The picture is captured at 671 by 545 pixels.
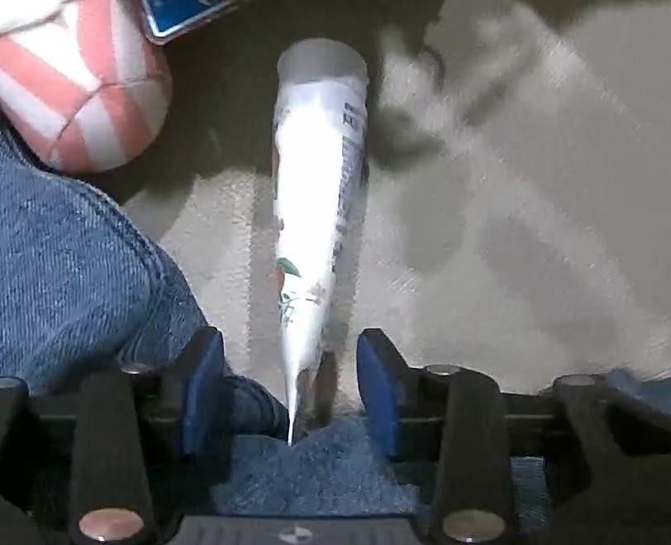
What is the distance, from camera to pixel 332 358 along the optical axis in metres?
0.22

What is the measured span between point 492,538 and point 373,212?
0.17 metres

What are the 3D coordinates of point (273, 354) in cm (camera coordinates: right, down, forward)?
(-2.2, 3.0, 22.3)

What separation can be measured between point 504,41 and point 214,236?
0.13 meters

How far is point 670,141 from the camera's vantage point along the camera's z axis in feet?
0.69

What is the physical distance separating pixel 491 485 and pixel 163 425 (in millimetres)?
53

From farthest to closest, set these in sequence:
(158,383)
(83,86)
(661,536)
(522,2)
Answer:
(522,2) → (83,86) → (158,383) → (661,536)

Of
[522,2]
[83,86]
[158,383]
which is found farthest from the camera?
[522,2]

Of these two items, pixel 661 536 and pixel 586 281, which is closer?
pixel 661 536

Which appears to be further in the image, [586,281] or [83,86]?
[586,281]

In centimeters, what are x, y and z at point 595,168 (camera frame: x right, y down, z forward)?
(9.8, -3.6, 21.2)

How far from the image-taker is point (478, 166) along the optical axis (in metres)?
0.22

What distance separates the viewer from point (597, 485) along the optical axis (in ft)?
0.22

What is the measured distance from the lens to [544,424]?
0.09 metres

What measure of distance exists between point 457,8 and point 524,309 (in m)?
0.12

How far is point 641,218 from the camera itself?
0.694 ft

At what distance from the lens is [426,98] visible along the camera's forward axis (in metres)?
0.22

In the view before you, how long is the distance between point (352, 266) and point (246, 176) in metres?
0.05

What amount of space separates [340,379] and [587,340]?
0.304ft

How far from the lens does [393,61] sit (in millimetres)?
216

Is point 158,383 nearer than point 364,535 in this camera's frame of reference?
No

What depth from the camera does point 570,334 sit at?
21.5cm

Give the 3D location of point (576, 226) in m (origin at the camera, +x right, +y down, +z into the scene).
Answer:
(0.089, -0.015, 0.214)
